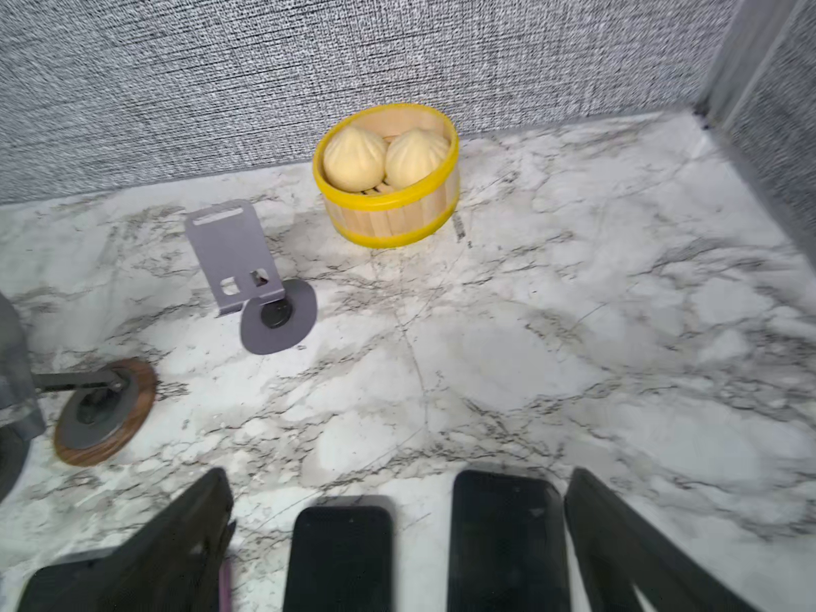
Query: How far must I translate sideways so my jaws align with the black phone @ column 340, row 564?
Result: Estimate: 0.042 m left.
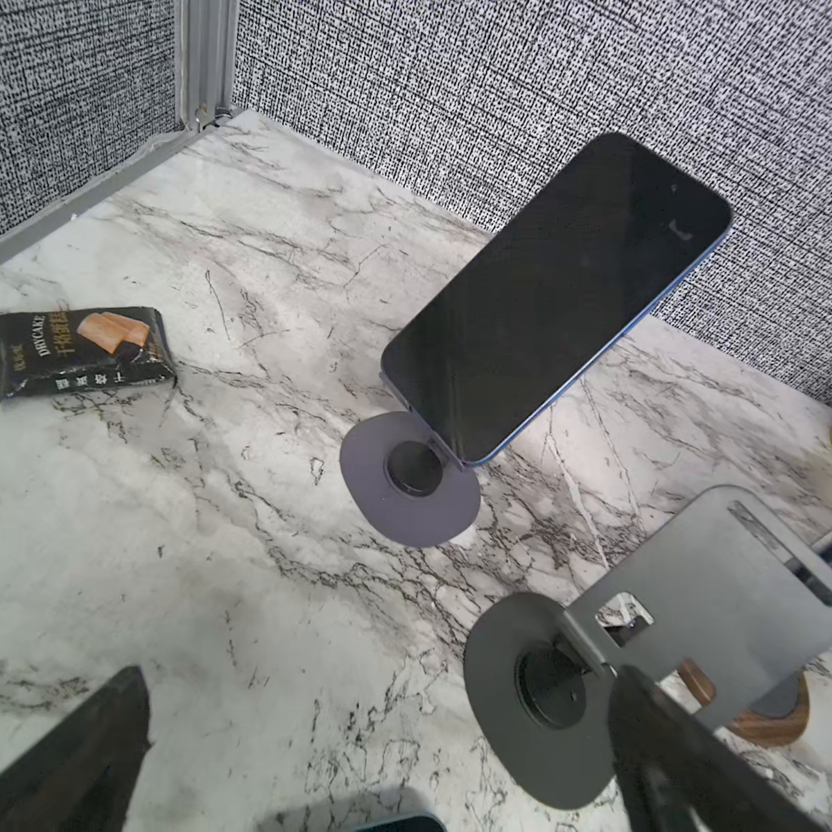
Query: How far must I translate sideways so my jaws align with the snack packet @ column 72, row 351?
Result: Estimate: 0.140 m left.
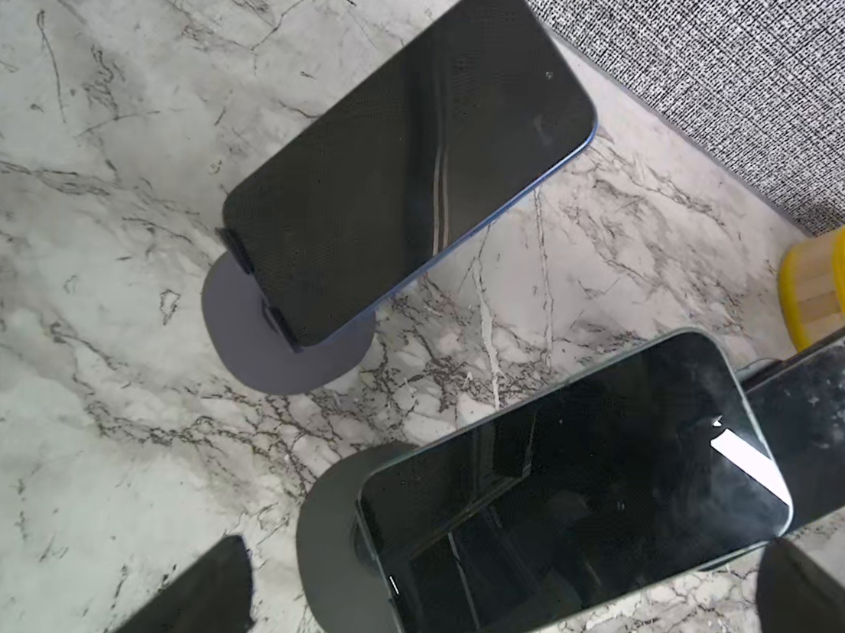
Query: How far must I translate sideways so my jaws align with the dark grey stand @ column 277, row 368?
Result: Estimate: 0.107 m left.
